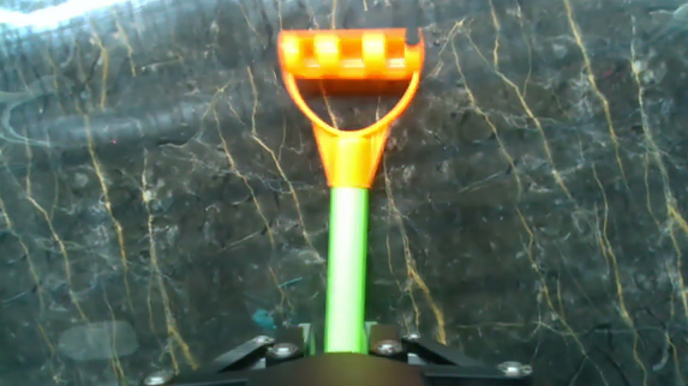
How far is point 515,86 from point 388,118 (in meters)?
0.076

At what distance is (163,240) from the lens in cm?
32.9

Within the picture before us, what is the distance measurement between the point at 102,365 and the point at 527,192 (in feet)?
0.893

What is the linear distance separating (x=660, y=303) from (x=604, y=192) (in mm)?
68

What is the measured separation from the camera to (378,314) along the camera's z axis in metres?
0.316

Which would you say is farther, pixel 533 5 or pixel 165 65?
pixel 165 65

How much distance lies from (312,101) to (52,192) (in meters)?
0.171

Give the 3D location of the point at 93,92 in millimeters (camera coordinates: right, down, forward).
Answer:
(-155, -62, 336)

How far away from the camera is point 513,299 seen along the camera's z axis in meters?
0.308

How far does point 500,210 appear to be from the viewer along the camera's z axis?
0.310 m

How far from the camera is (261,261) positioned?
1.059 ft

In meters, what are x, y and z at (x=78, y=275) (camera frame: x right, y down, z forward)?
(-0.162, 0.050, 0.334)

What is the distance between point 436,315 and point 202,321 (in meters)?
0.138

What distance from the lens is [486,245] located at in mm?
310

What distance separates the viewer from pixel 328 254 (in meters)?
0.319

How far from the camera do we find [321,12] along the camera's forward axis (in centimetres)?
32.3

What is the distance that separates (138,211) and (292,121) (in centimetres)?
10.9

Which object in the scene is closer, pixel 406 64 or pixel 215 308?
pixel 406 64

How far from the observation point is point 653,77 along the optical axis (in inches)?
11.95

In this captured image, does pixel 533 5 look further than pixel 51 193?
No

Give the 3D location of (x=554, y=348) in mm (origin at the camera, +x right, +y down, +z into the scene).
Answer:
(117, 87, 305)
